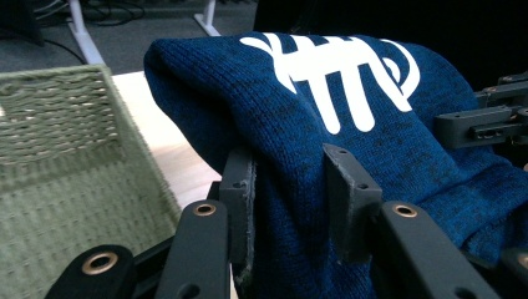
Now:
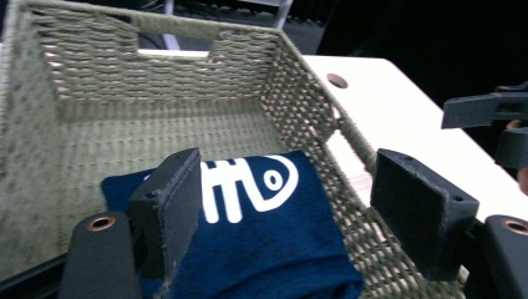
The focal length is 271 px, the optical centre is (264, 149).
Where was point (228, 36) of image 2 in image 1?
[17, 89]
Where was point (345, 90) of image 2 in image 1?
hidden
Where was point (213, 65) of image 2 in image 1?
[21, 123]
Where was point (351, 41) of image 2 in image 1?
[287, 18]
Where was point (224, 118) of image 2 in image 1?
[66, 181]
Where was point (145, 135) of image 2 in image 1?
out of view
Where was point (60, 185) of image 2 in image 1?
out of view
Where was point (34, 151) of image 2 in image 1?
out of view
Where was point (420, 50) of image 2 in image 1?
[353, 21]
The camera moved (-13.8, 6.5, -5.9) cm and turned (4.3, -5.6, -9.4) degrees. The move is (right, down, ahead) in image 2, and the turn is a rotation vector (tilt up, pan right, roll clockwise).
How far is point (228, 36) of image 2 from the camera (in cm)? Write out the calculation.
In image 1: (17, 89)
Lens distortion: small
Corrected for the turn = (17, 89) rotated by (-4.3, 5.6, 9.4) degrees = (75, 80)
Disparity in x = 75 - 228 = -153 px
Pixels from centre = 75 - 264 = -189 px
Depth = (focal length * move right - pixels from centre * move ahead) / disparity = (271 * (-13.8) - (-189) * (-5.9)) / (-153) = (-3739.8 - 1115.1) / (-153) = -4854.9 / (-153) = 31.7 cm
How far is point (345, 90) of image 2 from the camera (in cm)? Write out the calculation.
In image 1: hidden, so can't triangulate
Estimated depth: about 53.4 cm
